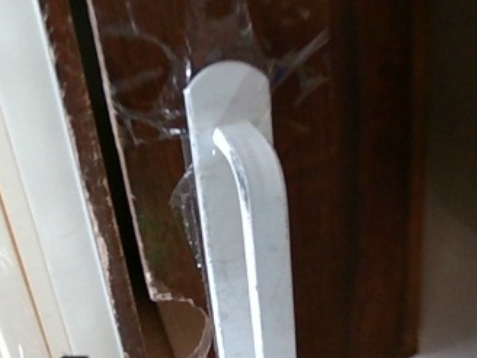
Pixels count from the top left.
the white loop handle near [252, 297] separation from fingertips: 3.5 cm
